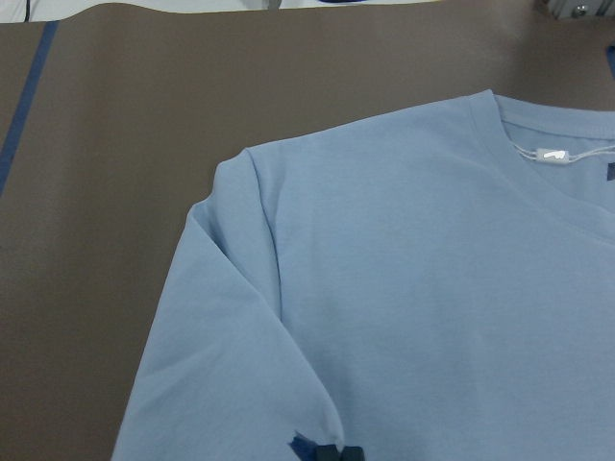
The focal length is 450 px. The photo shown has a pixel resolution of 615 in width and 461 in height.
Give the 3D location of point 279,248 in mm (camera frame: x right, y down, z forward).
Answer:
(-16, 8, 243)

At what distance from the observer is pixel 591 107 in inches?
11.32

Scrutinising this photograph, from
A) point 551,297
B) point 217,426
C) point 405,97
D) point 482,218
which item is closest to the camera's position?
point 217,426

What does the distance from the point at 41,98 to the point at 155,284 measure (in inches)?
6.49

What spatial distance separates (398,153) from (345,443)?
0.539 ft

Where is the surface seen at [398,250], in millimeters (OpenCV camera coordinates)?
(49, 9, 242)

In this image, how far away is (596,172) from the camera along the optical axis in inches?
10.39

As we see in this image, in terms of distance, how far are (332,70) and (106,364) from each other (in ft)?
0.75

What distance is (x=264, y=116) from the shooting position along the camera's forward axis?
0.947 feet

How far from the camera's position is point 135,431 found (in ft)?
0.66

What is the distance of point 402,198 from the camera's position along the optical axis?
10.11 inches

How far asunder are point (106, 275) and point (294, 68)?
0.18 m

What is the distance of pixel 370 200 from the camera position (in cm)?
25.7

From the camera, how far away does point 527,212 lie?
25.1 cm

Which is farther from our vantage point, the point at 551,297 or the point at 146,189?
the point at 146,189

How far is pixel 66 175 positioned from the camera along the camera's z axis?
26.9 centimetres

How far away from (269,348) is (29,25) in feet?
1.02

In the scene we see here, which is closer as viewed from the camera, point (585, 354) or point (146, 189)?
point (585, 354)

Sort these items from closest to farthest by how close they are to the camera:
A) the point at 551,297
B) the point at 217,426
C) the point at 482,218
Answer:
the point at 217,426
the point at 551,297
the point at 482,218

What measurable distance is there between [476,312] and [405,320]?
3.6 cm

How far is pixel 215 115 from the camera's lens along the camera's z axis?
0.29m

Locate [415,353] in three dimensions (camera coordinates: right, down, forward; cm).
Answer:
(5.2, 5.8, 21.6)

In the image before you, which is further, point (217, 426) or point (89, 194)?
point (89, 194)
